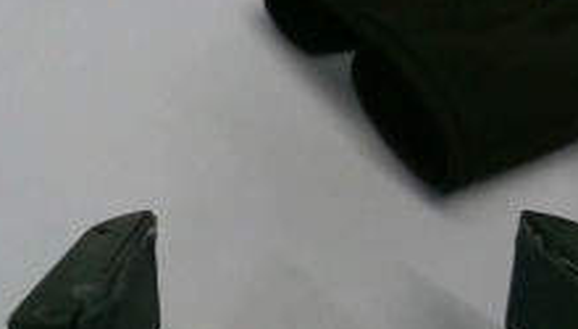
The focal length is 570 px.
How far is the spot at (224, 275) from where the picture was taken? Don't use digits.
thirteen centimetres
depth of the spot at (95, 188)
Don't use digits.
fourteen centimetres
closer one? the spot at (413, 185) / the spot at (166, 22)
the spot at (413, 185)
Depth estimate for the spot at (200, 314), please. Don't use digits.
twelve centimetres
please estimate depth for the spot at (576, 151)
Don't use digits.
fourteen centimetres
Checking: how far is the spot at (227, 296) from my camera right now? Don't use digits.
twelve centimetres
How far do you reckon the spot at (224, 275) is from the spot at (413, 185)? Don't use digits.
five centimetres
